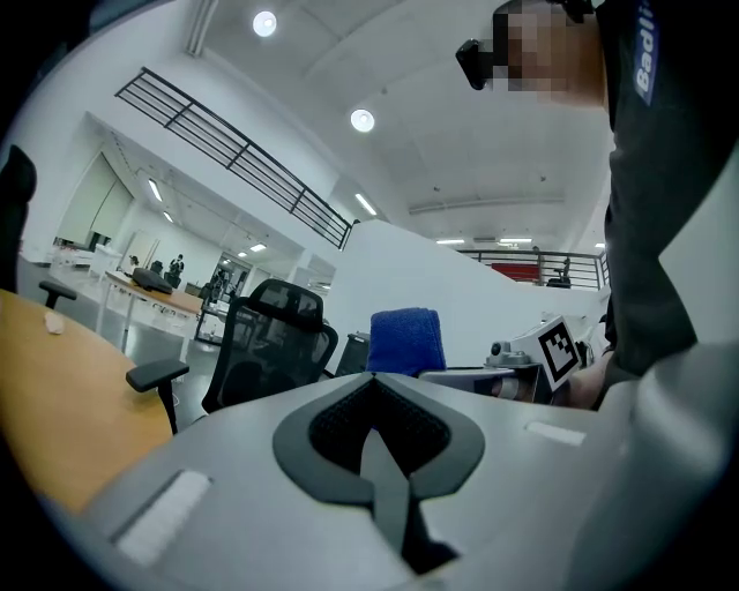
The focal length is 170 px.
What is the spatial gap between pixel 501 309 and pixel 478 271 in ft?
2.098

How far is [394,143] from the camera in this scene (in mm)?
4081

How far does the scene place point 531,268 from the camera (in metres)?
3.068

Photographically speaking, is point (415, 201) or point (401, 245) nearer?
point (401, 245)

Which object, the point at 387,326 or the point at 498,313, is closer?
the point at 387,326

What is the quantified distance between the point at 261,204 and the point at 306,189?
1.161m

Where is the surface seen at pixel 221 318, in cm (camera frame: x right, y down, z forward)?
(-261.0, 49.7, 242.3)

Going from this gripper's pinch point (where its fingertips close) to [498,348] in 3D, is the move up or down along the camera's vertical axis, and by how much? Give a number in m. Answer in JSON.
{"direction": "down", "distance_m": 0.026}

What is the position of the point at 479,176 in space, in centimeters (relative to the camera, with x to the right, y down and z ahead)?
(311.3, -330.0, 405.5)

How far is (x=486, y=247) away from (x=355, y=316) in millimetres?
6177

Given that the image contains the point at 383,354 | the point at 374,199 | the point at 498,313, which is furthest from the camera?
the point at 374,199

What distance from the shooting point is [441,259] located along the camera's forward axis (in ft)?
8.899

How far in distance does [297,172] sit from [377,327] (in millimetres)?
4468

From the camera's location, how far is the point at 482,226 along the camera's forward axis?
5777 mm

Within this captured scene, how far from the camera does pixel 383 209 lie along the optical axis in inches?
219.66

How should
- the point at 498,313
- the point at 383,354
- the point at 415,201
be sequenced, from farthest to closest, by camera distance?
the point at 415,201
the point at 498,313
the point at 383,354

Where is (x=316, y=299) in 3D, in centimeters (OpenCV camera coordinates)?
(-26.1, 4.8, 79.2)

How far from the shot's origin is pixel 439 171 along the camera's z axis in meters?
4.485

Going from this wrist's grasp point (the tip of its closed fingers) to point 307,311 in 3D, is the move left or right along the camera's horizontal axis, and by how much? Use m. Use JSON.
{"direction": "left", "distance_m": 0.309}

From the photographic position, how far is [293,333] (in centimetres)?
75.2

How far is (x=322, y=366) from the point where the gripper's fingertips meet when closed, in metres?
0.732

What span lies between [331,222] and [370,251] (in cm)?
146.0

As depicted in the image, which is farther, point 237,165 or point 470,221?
point 470,221

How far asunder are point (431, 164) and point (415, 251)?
341.0cm

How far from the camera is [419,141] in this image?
148.73 inches

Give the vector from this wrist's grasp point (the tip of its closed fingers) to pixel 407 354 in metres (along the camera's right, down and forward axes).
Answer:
(0.028, 0.016, 0.064)

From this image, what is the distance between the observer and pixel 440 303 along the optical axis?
2465 mm
